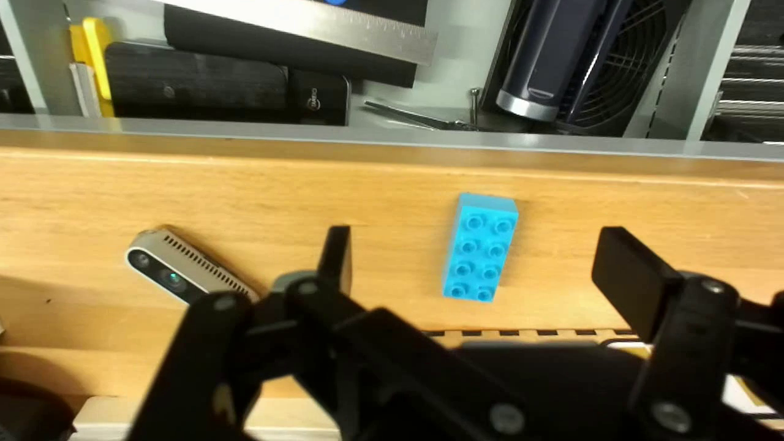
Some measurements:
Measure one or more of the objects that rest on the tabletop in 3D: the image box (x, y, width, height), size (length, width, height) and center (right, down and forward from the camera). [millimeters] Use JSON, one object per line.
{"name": "blue toy brick", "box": [442, 194, 77, 109], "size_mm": [66, 33, 25], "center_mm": [50, 16, 268]}

